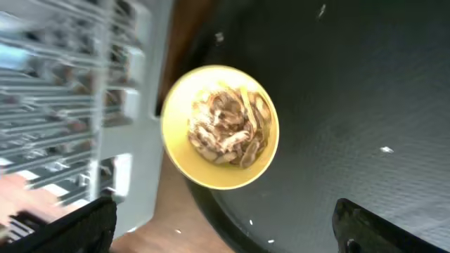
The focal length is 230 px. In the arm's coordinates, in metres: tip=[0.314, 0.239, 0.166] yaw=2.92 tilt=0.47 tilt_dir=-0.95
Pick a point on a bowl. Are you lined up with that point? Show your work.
Bowl: at (221, 176)
Going straight down, the gripper lands at: (272, 146)
Offset right in the picture ≈ -0.053 m
Offset up in the picture ≈ -0.037 m
Picture right, in the arm's axes = (cos(yaw), sin(yaw)) = (cos(2.92), sin(2.92)) = (-0.976, 0.220)
Picture up, in the arm's axes = (-sin(yaw), cos(yaw)) = (-0.220, -0.976)
Move = offset right * picture right + offset up * picture up = -0.053 * (-0.976, 0.220) + (-0.037) * (-0.220, -0.976) = (0.060, 0.024) m
New position = tip + move = (0.314, 0.239) + (0.060, 0.024) = (0.374, 0.263) m
Distance to move = sqrt(0.060^2 + 0.024^2) = 0.065 m
Lined up (within 0.02 m)? 0.065 >= 0.02, so no
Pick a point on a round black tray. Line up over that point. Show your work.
Round black tray: at (346, 58)
Going straight down, the gripper lands at: (272, 146)
Offset right in the picture ≈ 0.063 m
Offset up in the picture ≈ 0.085 m
Picture right, in the arm's axes = (cos(yaw), sin(yaw)) = (cos(2.92), sin(2.92)) = (-0.976, 0.220)
Picture up, in the arm's axes = (-sin(yaw), cos(yaw)) = (-0.220, -0.976)
Move = offset right * picture right + offset up * picture up = 0.063 * (-0.976, 0.220) + 0.085 * (-0.220, -0.976) = (-0.080, -0.069) m
New position = tip + move = (0.314, 0.239) + (-0.080, -0.069) = (0.234, 0.170) m
Distance to move = sqrt((-0.080)^2 + (-0.069)^2) = 0.106 m
Lined up before the move (within 0.02 m)? 0.106 >= 0.02, so no
